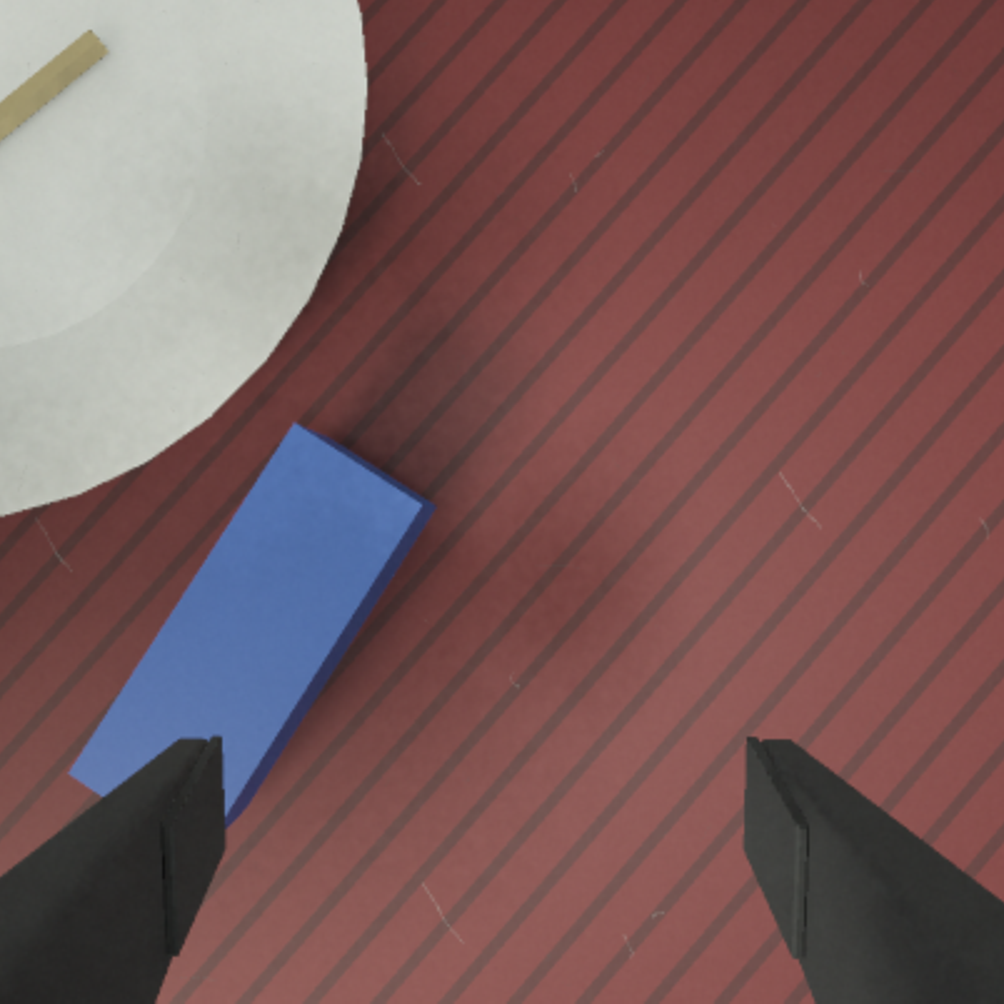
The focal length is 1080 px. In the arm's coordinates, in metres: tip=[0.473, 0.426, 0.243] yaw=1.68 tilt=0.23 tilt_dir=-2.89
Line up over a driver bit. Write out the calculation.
Driver bit: pixel (11, 111)
Going straight down, the gripper lands at: (501, 652)
Error right in the picture ~ -0.141 m
Error up in the picture ~ 0.154 m
Picture right, in the arm's axes = (cos(yaw), sin(yaw)) = (cos(1.68), sin(1.68)) = (-0.109, 0.994)
Picture up, in the arm's axes = (-sin(yaw), cos(yaw)) = (-0.994, -0.109)
Move = error right * picture right + error up * picture up = -0.141 * (-0.109, 0.994) + 0.154 * (-0.994, -0.109) = (-0.138, -0.157) m
Goal = tip + move = (0.473, 0.426) + (-0.138, -0.157) = (0.335, 0.269) m
Length of the move = sqrt((-0.138)**2 + (-0.157)**2) = 0.209 m
Lined up before the move (within 0.02 m)? 0.209 >= 0.02, so no
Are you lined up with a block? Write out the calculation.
Block: pixel (263, 618)
Going straight down, the gripper lands at: (501, 652)
Error right in the picture ~ -0.056 m
Error up in the picture ~ 0.013 m
Picture right, in the arm's axes = (cos(yaw), sin(yaw)) = (cos(1.68), sin(1.68)) = (-0.109, 0.994)
Picture up, in the arm's axes = (-sin(yaw), cos(yaw)) = (-0.994, -0.109)
Move = error right * picture right + error up * picture up = -0.056 * (-0.109, 0.994) + 0.013 * (-0.994, -0.109) = (-0.007, -0.057) m
Goal = tip + move = (0.473, 0.426) + (-0.007, -0.057) = (0.466, 0.369) m
Length of the move = sqrt((-0.007)**2 + (-0.057)**2) = 0.057 m
Lined up (within 0.02 m)? 0.057 >= 0.02, so no
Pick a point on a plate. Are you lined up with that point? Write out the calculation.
Plate: pixel (63, 228)
Going straight down, the gripper lands at: (501, 652)
Error right in the picture ~ -0.128 m
Error up in the picture ~ 0.122 m
Picture right, in the arm's axes = (cos(yaw), sin(yaw)) = (cos(1.68), sin(1.68)) = (-0.109, 0.994)
Picture up, in the arm's axes = (-sin(yaw), cos(yaw)) = (-0.994, -0.109)
Move = error right * picture right + error up * picture up = -0.128 * (-0.109, 0.994) + 0.122 * (-0.994, -0.109) = (-0.107, -0.141) m
Goal = tip + move = (0.473, 0.426) + (-0.107, -0.141) = (0.366, 0.285) m
Length of the move = sqrt((-0.107)**2 + (-0.141)**2) = 0.177 m
Lined up (within 0.02 m)? 0.177 >= 0.02, so no
